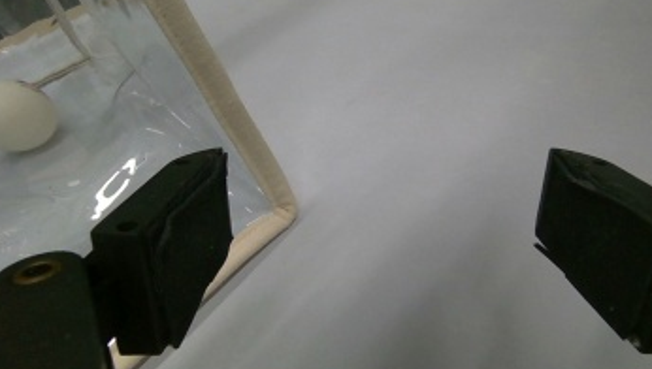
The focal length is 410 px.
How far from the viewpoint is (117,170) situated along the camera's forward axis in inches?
8.50

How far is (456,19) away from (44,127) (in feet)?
0.858

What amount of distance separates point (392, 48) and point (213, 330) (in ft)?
0.621

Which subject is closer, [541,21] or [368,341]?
[368,341]

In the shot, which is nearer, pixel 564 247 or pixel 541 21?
pixel 564 247

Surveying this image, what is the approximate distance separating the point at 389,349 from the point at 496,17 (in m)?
0.224

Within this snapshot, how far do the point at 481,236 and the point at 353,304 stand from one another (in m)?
0.054

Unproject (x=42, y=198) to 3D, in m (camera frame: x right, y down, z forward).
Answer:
(-0.140, 0.007, 0.212)

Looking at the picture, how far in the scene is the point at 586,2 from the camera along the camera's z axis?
25.1 cm

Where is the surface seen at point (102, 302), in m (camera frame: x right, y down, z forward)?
(-0.037, 0.020, 0.071)

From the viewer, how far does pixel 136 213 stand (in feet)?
0.247

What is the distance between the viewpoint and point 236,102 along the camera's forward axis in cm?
14.3

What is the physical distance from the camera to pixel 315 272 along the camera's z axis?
0.506 feet

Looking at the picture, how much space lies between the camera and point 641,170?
0.517ft

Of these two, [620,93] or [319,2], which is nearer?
[620,93]

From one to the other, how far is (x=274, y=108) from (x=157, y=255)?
0.540ft

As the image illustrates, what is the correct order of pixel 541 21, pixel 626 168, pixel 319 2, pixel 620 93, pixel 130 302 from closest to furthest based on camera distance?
pixel 130 302 → pixel 626 168 → pixel 620 93 → pixel 541 21 → pixel 319 2

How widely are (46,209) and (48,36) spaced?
0.742 feet

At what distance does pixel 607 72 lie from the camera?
201 millimetres

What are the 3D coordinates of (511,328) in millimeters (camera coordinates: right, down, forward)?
(59, 46, 127)

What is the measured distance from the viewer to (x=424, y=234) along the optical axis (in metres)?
0.156

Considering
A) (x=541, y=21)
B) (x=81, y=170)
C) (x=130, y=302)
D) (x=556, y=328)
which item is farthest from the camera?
(x=541, y=21)

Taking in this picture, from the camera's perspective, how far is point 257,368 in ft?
0.441
